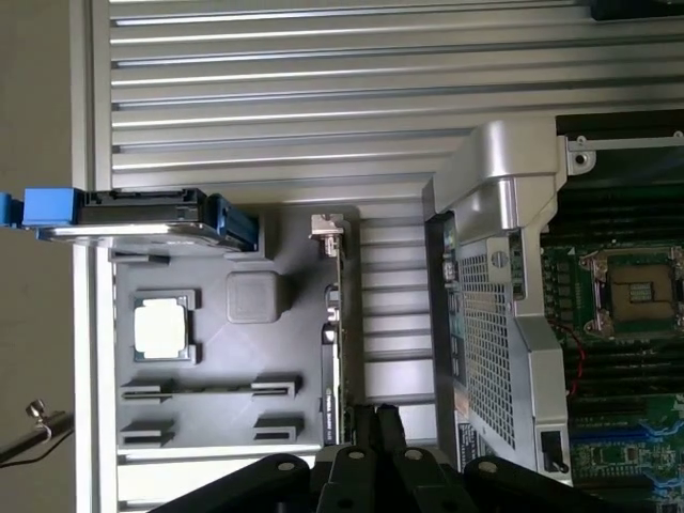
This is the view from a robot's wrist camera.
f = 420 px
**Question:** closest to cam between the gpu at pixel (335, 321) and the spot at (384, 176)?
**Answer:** The gpu at pixel (335, 321).

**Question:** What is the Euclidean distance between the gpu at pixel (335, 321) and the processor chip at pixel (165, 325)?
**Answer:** Approximately 15.7 centimetres.

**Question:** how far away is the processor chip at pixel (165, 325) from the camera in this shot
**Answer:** Approximately 35.6 centimetres.

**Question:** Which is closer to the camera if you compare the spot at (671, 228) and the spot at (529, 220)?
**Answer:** The spot at (529, 220).

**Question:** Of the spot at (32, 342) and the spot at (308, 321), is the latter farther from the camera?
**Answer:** No.

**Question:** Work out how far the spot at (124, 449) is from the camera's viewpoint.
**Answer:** Approximately 34.4 centimetres.

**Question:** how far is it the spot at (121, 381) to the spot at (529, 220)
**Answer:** Approximately 35.3 centimetres.

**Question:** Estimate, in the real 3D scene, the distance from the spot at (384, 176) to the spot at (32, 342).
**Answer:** Approximately 128.2 centimetres.

